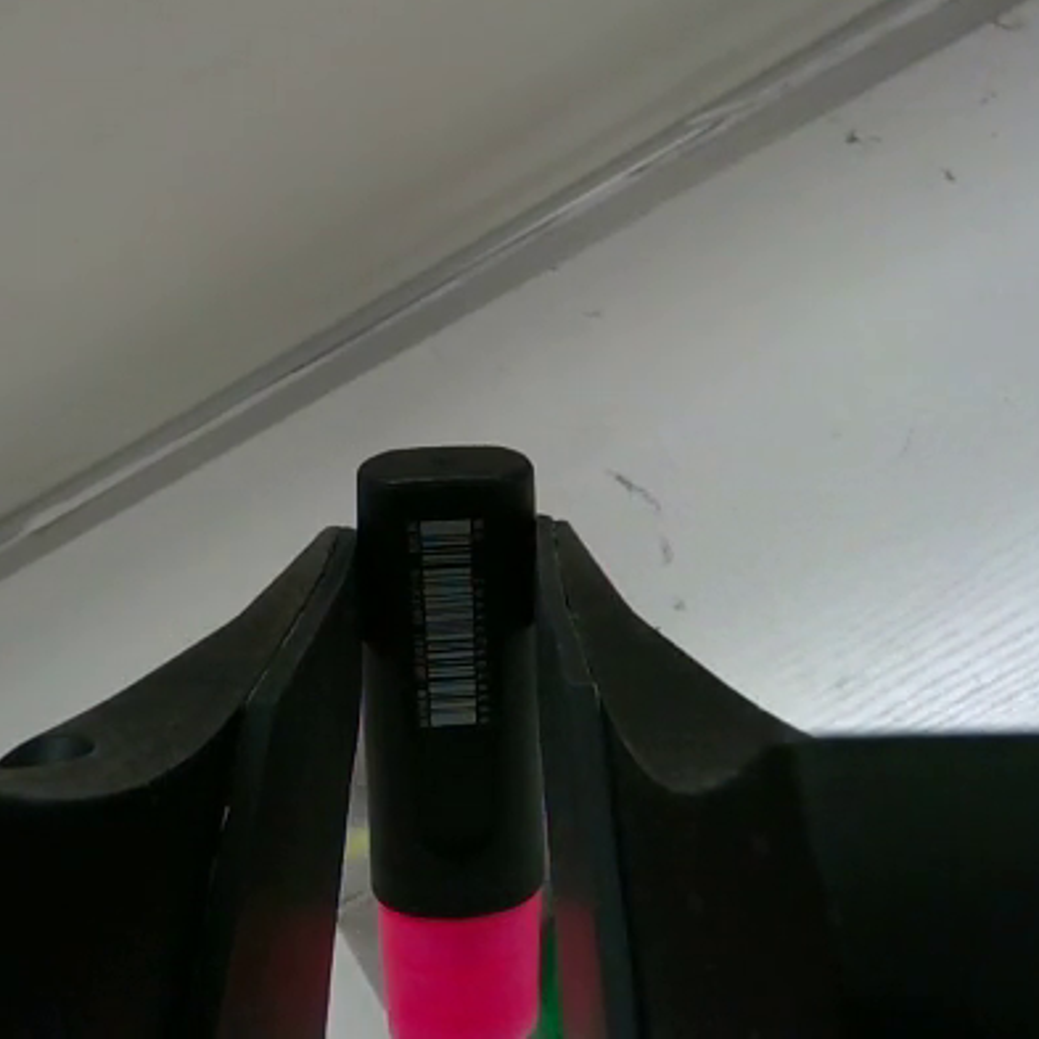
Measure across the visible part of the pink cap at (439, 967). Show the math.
True span ≈ 2.4 cm
Edge pixels: (384, 967), (538, 967)
Span in pixels = 538 − 384 = 154 px
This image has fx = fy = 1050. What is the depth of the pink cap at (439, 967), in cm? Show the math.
Depth = focal length × true span ÷ span in pixels = 1050 × 2.4 ÷ 154 = 16.4 cm
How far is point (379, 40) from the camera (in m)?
0.403
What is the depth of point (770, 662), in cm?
34.3
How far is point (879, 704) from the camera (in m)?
0.323
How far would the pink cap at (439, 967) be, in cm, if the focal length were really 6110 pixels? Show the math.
Depth = focal length × true span ÷ span in pixels = 6110 × 2.4 ÷ 154 = 95.2 cm
